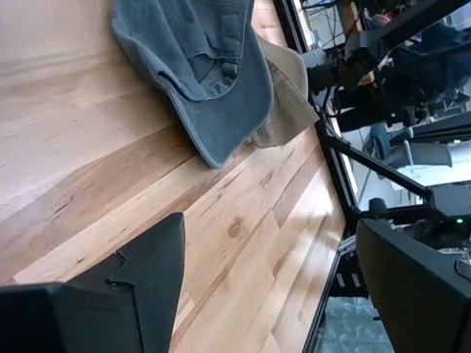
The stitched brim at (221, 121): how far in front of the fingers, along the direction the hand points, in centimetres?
About 31 cm, forward only.
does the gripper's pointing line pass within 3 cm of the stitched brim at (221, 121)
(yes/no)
no
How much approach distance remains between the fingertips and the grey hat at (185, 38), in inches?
About 12 in, forward only.
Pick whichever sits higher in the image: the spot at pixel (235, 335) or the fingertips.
The fingertips are higher in the image.
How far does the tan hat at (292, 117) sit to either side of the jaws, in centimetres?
Probably 4 cm to the right.
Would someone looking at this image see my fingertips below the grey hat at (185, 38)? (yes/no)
Yes.
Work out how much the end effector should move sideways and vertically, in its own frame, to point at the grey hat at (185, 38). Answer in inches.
It's 4 in to the left and 3 in up.
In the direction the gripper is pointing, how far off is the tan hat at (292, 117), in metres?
Estimated 0.38 m.
